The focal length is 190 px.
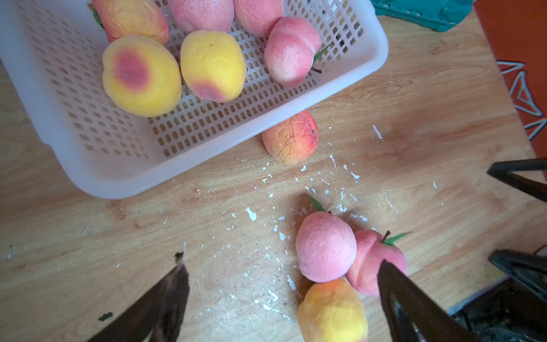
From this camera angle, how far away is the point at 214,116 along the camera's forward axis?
278 mm

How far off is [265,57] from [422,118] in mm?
313

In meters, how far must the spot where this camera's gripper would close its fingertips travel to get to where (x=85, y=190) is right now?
0.159

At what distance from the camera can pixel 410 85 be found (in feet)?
1.219

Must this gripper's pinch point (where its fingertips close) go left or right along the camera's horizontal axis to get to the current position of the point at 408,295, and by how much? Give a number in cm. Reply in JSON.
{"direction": "right", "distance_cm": 5.0}

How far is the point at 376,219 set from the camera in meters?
0.310

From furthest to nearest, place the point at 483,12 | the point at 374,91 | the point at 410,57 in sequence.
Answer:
1. the point at 483,12
2. the point at 410,57
3. the point at 374,91

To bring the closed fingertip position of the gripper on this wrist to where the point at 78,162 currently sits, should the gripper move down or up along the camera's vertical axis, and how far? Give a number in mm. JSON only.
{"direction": "up", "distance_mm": 53}

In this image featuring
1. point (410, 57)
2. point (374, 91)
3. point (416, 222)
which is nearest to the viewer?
point (416, 222)

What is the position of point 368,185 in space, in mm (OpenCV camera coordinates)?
(153, 31, 317)

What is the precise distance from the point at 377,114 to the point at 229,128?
259 mm

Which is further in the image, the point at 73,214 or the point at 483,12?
the point at 483,12

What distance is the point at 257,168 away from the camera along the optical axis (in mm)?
283

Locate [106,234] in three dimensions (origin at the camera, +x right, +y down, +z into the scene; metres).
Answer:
(-0.205, 0.078, 0.231)

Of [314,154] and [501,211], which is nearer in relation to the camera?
[314,154]

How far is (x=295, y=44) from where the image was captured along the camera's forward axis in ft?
0.795

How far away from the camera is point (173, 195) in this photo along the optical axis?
25.4 cm

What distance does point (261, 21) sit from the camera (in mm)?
266

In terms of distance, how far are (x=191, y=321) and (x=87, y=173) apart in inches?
7.80

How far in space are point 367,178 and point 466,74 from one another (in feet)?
1.118

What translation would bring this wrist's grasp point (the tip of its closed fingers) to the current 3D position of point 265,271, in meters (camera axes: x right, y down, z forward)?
(-0.015, 0.085, 0.167)

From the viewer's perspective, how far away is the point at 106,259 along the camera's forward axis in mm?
227

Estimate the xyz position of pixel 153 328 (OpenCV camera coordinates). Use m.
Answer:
(-0.051, 0.063, 0.079)

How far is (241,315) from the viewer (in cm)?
24.8

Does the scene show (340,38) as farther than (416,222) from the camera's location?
No

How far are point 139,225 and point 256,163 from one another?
166 mm

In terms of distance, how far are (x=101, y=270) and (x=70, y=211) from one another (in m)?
0.075
